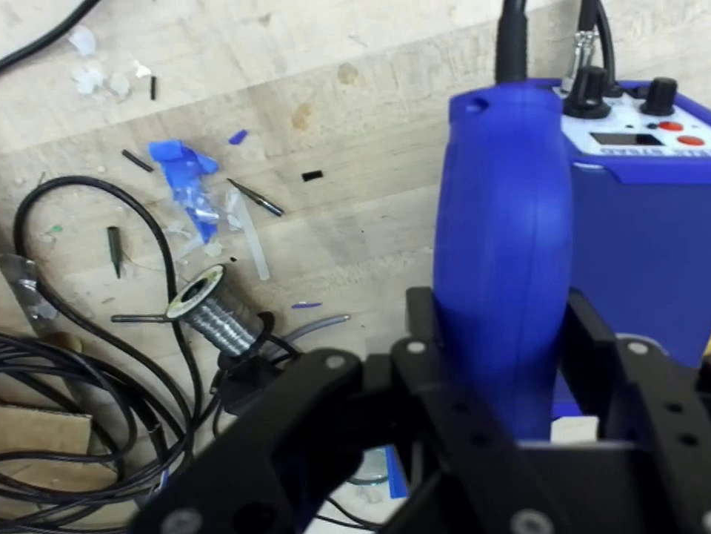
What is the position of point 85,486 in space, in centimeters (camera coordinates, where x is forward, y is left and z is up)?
(48.5, 23.0, -18.8)

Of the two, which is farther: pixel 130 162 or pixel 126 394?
pixel 126 394

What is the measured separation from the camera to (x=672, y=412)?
3.65 inches

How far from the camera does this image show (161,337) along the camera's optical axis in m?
0.449

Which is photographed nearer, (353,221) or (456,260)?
(456,260)

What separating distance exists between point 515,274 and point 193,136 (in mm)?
276

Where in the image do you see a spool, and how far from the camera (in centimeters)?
[224, 322], 38.9 centimeters

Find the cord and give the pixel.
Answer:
[511,48]

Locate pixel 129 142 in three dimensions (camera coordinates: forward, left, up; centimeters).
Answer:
(36.3, 14.5, 8.0)

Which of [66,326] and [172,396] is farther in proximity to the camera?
[172,396]

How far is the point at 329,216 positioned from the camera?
0.389 metres

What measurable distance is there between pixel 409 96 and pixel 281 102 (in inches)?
3.16

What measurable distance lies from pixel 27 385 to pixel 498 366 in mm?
406

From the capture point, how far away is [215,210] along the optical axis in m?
0.384

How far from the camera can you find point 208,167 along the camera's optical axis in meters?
0.360

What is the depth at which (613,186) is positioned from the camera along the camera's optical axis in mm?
222

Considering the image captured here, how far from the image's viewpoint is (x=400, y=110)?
346 millimetres

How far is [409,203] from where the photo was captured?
38.2 centimetres

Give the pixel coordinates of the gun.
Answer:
(501, 199)

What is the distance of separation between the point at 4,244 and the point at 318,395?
38.4 centimetres
